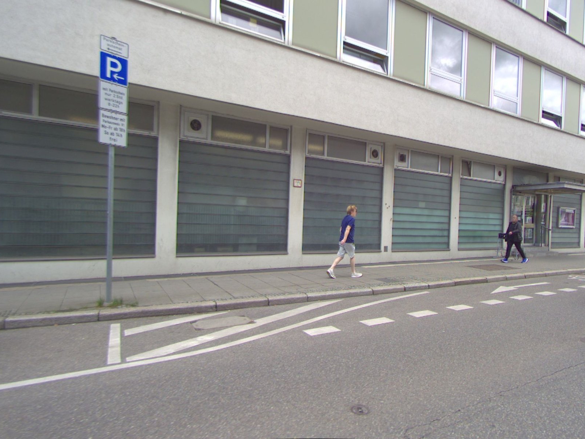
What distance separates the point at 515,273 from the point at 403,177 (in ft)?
14.5

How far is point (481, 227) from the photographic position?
14.2 metres

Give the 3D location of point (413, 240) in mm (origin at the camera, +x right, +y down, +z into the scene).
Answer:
(4267, 695, 12359)

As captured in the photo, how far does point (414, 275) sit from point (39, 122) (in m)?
8.67

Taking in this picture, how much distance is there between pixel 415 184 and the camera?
484 inches

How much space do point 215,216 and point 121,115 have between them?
3689mm

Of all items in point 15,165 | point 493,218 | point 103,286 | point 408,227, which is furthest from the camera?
point 493,218

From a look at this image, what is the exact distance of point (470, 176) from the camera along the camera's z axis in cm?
1361

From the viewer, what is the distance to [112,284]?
274 inches

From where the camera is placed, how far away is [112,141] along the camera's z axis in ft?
19.3

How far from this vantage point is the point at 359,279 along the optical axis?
8133mm

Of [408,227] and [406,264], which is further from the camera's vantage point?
[408,227]

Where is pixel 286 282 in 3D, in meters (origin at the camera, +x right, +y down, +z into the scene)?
(-0.11, 1.27, 7.51)

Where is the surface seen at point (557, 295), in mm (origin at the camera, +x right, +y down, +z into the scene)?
(5576, 1531, 7195)

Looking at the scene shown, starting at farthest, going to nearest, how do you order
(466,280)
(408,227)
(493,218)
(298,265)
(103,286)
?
(493,218), (408,227), (298,265), (466,280), (103,286)

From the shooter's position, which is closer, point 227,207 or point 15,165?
point 15,165

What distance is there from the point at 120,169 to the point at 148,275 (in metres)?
2.32

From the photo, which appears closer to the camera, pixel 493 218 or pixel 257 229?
pixel 257 229

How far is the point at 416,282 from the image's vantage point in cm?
799

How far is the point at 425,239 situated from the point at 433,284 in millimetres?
4740

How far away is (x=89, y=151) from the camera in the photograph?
7876 mm

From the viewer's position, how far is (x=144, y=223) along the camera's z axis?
8.40m

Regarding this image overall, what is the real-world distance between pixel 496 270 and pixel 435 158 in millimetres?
4616
